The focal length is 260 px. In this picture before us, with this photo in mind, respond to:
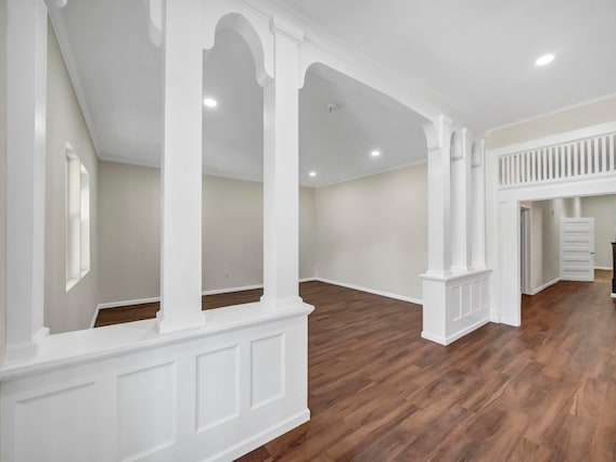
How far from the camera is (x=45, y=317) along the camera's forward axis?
1764mm

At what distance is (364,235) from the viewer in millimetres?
6205

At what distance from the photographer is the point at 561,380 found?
7.59 feet

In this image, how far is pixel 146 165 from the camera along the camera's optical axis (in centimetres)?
525

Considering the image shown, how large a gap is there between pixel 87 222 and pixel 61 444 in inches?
119

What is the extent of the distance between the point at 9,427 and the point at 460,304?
150 inches

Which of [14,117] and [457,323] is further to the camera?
[457,323]

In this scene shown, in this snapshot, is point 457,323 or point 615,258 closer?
point 457,323

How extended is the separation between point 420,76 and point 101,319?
5513 mm

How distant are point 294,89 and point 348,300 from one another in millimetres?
4258

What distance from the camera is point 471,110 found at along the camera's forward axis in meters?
3.23

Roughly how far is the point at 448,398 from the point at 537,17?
292 centimetres

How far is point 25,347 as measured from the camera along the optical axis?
1.08 m

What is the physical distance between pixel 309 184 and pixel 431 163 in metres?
4.47

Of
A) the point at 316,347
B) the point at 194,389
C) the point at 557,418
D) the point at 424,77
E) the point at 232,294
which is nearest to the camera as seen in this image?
the point at 194,389

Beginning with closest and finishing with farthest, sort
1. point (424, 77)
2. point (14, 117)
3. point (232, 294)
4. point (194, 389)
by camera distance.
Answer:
point (14, 117) → point (194, 389) → point (424, 77) → point (232, 294)

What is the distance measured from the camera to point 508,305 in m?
3.69

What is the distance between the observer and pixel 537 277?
5688 millimetres

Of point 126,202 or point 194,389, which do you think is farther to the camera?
point 126,202

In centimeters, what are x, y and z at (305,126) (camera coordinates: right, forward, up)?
(-3, 345, 138)

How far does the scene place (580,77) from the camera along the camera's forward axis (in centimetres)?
259

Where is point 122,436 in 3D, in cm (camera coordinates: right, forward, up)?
(-88, 126, -98)

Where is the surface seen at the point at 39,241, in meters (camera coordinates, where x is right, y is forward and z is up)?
(-1.16, 1.15, -0.04)
